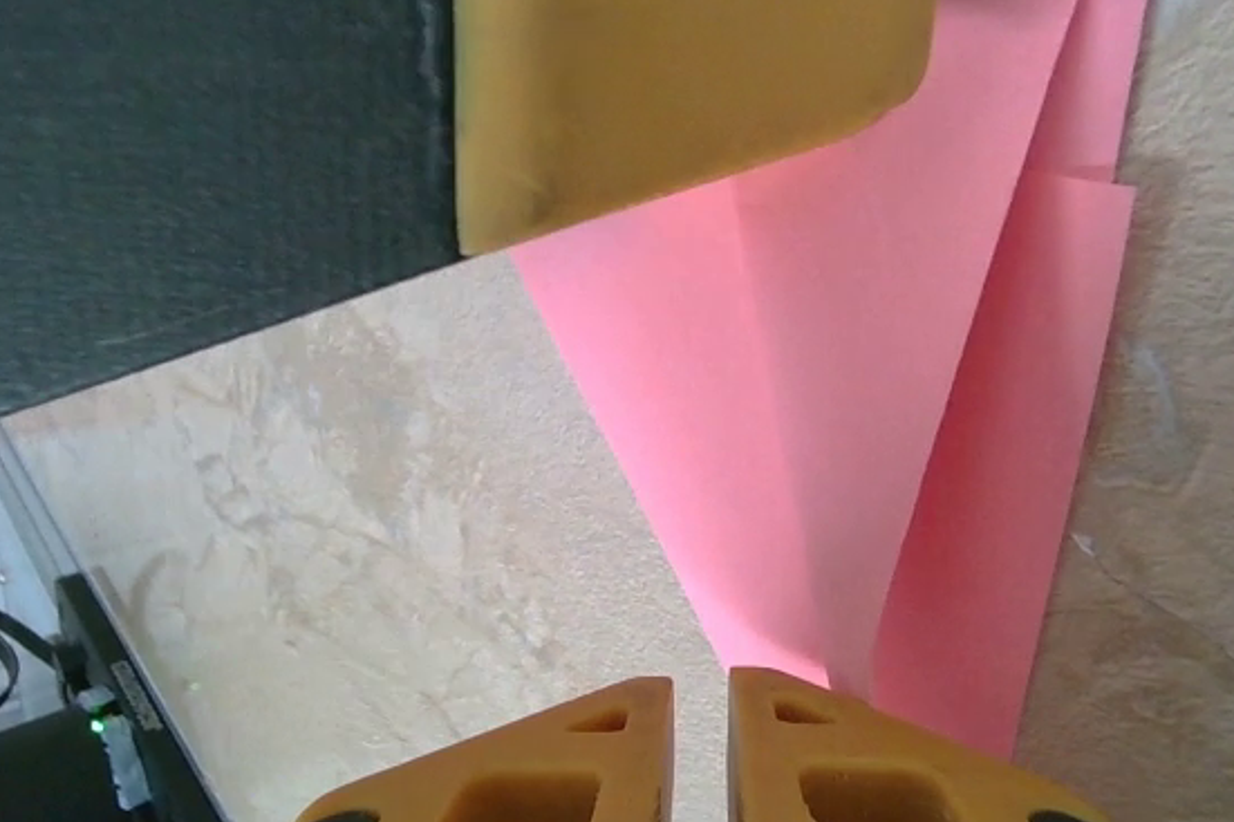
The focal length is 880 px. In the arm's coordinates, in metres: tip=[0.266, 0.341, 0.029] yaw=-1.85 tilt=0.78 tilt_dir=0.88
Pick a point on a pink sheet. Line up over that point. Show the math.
Pink sheet: at (760, 330)
Going straight down, the gripper lands at: (803, 654)
Offset right in the picture ≈ -0.006 m
Offset up in the picture ≈ 0.040 m
Picture right, in the arm's axes = (cos(yaw), sin(yaw)) = (cos(-1.85), sin(-1.85)) = (-0.276, -0.961)
Picture up, in the arm's axes = (-sin(yaw), cos(yaw)) = (0.961, -0.276)
Move = offset right × picture right + offset up × picture up = -0.006 × (-0.276, -0.961) + 0.040 × (0.961, -0.276) = (0.040, -0.005) m
Target = tip + move = (0.266, 0.341) + (0.040, -0.005) = (0.306, 0.336) m
Distance to move = √(0.040² + (-0.005)²) = 0.040 m
Lined up to begin with (within 0.02 m)? 0.040 ≥ 0.02, so no
